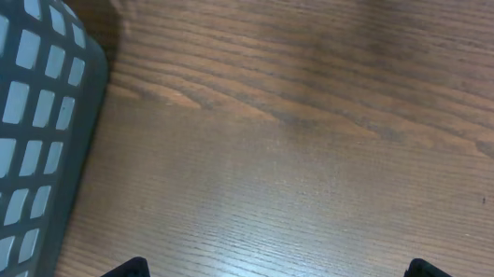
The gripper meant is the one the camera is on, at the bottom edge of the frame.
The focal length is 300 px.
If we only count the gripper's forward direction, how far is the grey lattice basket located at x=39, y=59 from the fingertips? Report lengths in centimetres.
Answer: Looks like 13.9 cm.
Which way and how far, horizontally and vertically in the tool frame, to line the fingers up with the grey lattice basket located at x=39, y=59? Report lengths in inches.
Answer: The gripper should go 6.1 in left and 2.0 in up.
